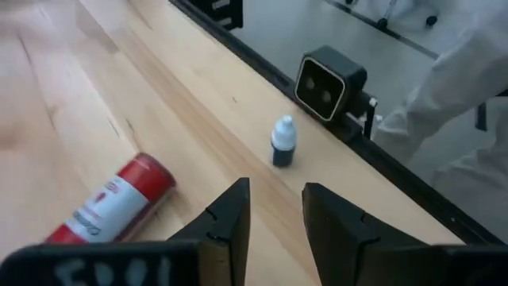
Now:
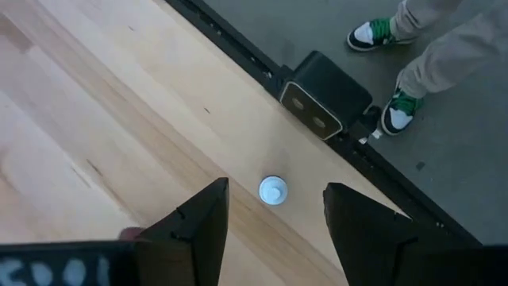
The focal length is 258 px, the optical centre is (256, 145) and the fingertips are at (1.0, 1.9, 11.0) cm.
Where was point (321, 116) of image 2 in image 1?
[327, 85]
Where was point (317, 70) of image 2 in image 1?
[326, 52]
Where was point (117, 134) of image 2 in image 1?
[158, 106]
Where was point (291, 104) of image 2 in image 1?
[305, 88]
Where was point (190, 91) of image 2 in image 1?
[224, 87]
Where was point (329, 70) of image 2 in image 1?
[334, 53]
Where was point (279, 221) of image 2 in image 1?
[287, 189]
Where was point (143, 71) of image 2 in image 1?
[191, 72]
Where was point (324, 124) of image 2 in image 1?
[329, 95]
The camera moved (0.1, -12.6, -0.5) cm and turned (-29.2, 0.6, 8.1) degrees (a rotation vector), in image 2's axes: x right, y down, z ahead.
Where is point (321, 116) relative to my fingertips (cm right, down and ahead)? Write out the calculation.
Same point in image 1: (327, 85)
Lens distortion: small
Without the rotation = (327, 85) rotated by (29.2, -0.6, -8.1) degrees = (323, -103)
Shift in y = -103 - 116 = -219 px
Pixels from centre = -103 - 145 = -248 px
Depth = (focal length · move down - pixels from centre · move ahead) / shift = (258 · (-12.6) - (-248) · (-0.5)) / (-219) = (-3250.8 - 124) / (-219) = -3374.8 / (-219) = 15.4 cm
Right of the camera = (x - centre x) · depth / focal length = (321 - 256) · 15.4 / 258 = 3.9 cm
Down from the camera = (y - centre y) · depth / focal length = (116 - 145) · 15.4 / 258 = -1.7 cm
From the fingertips = (right, down, depth) - fingertips = (3.9, -1.7, 15.4) - (1.0, 1.9, 11.0) = (2.9, -3.6, 4.4) cm
Between the fingers? no
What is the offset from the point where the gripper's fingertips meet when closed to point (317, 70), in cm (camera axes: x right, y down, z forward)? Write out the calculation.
Same point in image 1: (326, 52)
Lens distortion: small
Without the rotation = (326, 52) rotated by (29.2, -0.6, -8.1) degrees = (322, -167)
Shift in y = -167 - 70 = -237 px
Pixels from centre = -167 - 145 = -312 px
Depth = (focal length · move down - pixels from centre · move ahead) / shift = (258 · (-12.6) - (-312) · (-0.5)) / (-237) = (-3250.8 - 156) / (-237) = -3406.8 / (-237) = 14.4 cm
Right of the camera = (x - centre x) · depth / focal length = (317 - 256) · 14.4 / 258 = 3.4 cm
Down from the camera = (y - centre y) · depth / focal length = (70 - 145) · 14.4 / 258 = -4.2 cm
From the fingertips = (right, down, depth) - fingertips = (3.4, -4.2, 14.4) - (1.0, 1.9, 11.0) = (2.4, -6.1, 3.4) cm
Between the fingers? no
